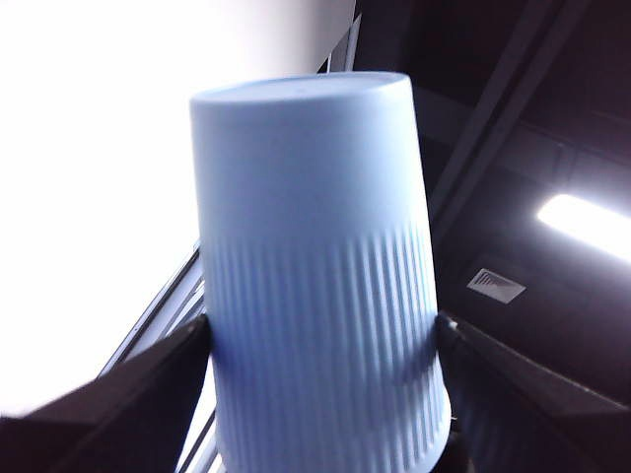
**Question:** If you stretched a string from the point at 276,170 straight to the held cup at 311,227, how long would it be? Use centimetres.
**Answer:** 1.4 centimetres.

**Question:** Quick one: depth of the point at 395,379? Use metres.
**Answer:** 0.112 metres.

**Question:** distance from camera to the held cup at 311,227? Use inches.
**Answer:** 3.9 inches.

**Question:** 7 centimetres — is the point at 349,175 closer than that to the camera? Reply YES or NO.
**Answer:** NO.

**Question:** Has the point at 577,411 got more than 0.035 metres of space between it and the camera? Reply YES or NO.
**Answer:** YES.

